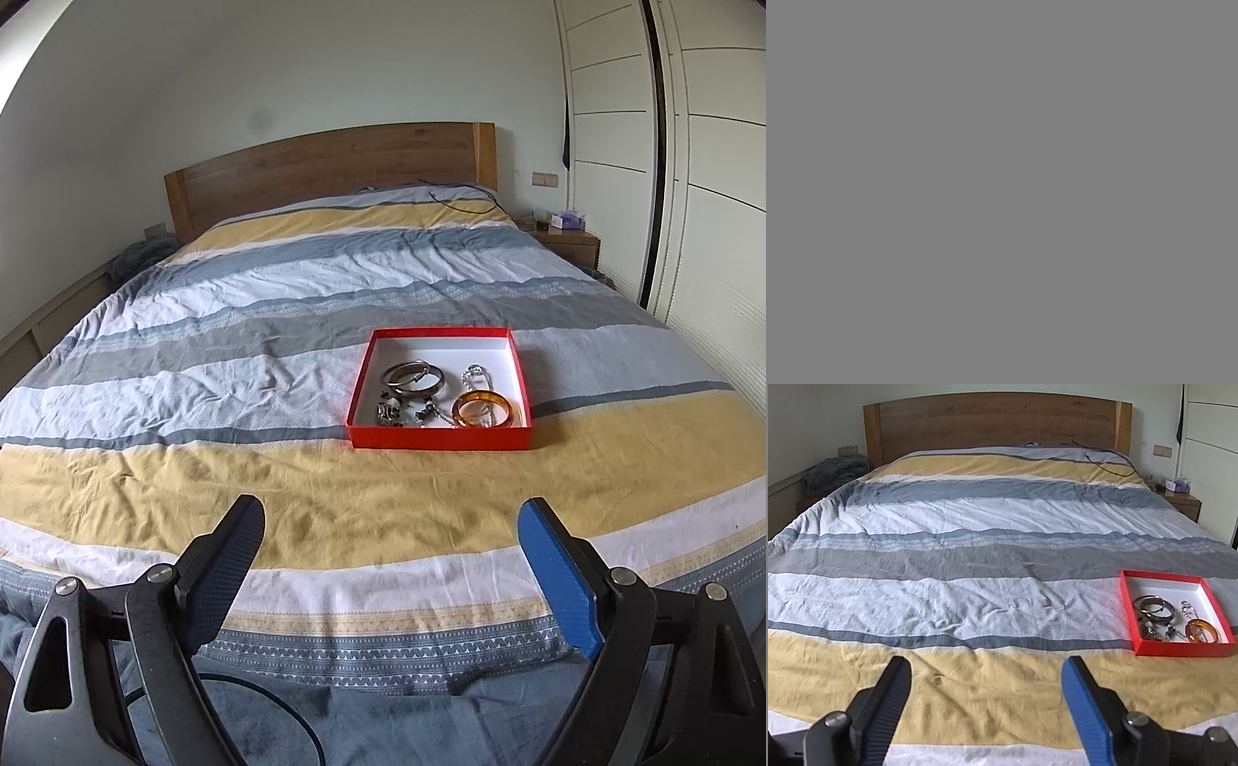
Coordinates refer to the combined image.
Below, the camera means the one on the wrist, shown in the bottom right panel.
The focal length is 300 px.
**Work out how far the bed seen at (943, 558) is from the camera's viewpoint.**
About 27.7 inches.

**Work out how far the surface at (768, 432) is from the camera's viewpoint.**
About 47.6 inches.

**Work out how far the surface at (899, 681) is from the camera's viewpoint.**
About 3.8 inches.

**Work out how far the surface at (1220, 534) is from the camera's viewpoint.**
About 60.1 inches.

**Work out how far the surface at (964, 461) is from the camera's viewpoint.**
About 60.2 inches.

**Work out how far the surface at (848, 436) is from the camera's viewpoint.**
About 69.9 inches.

